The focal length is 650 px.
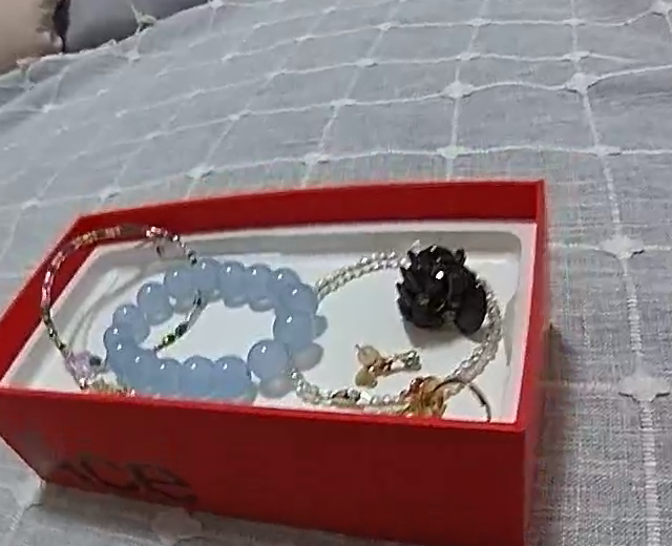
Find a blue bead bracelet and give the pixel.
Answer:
(214, 342)

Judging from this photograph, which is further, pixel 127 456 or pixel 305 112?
pixel 305 112

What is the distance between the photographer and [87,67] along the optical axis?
63.6cm

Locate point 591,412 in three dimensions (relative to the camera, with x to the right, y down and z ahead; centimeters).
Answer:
(7.9, 3.9, 18.6)

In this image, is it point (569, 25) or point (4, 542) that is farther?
point (569, 25)

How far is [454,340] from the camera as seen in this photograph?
6.88 inches

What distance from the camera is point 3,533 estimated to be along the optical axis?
206mm

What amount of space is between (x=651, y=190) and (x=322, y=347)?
17.1 cm

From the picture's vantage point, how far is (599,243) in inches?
9.54

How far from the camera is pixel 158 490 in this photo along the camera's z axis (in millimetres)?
193

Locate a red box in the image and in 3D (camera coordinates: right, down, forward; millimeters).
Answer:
(291,462), at (-11, 46, 154)

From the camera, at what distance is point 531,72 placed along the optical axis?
14.55 inches

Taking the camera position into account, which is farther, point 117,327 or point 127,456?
point 117,327

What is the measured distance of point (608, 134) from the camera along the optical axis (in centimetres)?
29.8

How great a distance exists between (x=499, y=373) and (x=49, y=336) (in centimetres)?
15.7

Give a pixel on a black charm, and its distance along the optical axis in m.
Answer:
[434, 291], 0.174 m

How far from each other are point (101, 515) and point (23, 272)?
0.677 feet

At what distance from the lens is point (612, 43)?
389 millimetres

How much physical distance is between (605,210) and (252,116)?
9.58 inches

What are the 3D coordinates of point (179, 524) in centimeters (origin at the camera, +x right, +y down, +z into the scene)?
(-5.0, 8.0, 19.1)
